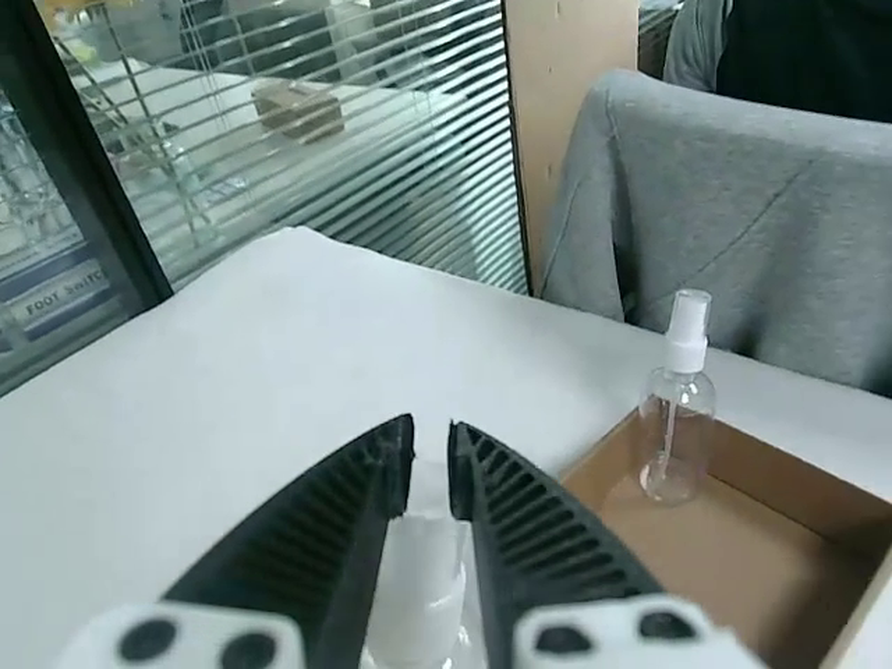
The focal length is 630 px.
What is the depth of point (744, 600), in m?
0.34
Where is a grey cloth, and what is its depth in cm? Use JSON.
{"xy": [757, 205], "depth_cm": 39.7}
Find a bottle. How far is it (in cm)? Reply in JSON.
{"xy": [676, 410], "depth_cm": 34.3}
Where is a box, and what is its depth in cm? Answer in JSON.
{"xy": [296, 110], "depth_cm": 79.5}
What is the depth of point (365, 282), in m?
0.64
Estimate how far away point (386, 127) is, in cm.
91.0
